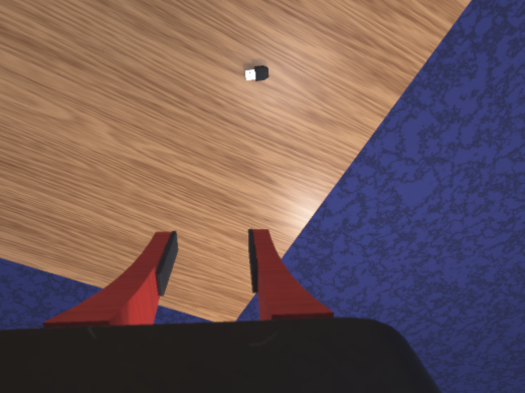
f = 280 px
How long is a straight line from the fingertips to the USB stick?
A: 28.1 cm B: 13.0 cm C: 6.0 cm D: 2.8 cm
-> A
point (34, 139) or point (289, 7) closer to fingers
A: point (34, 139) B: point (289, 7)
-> B
